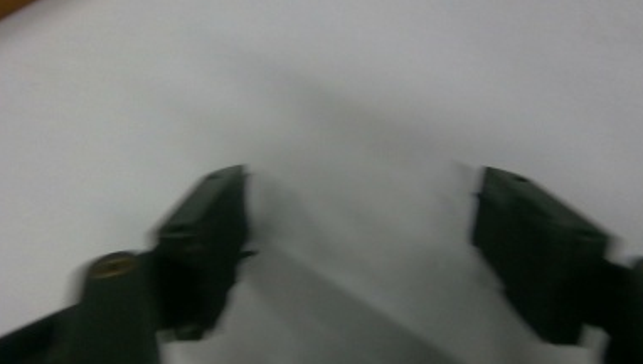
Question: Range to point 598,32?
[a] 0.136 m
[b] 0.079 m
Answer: [a] 0.136 m

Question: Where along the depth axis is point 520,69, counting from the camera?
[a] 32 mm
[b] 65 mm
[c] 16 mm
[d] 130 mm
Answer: [d] 130 mm

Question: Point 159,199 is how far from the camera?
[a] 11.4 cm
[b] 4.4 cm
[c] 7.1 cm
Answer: [a] 11.4 cm

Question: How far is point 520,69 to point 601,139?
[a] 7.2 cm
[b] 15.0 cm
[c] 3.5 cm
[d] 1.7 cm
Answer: [c] 3.5 cm

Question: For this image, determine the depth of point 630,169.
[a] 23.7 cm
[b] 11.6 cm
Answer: [b] 11.6 cm

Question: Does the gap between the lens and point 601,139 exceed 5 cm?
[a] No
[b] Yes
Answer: [b] Yes

